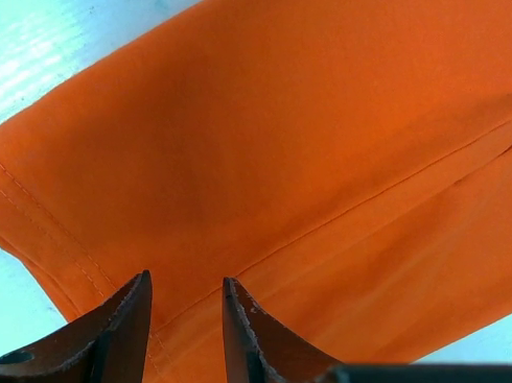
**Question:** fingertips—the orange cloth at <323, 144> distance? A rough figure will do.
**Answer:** 0.08 meters

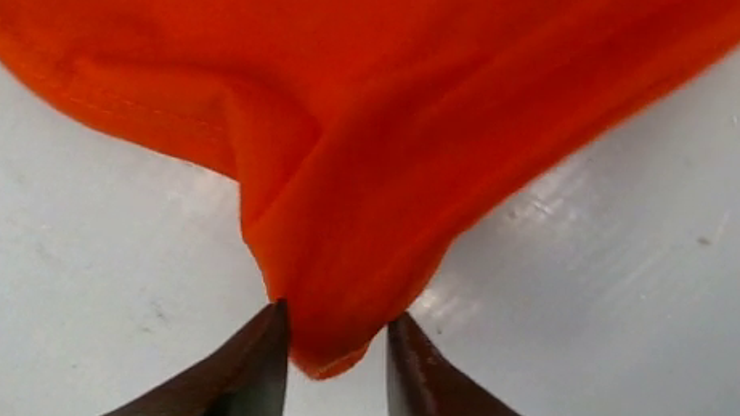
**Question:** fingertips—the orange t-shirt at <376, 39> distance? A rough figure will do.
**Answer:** 0.07 meters

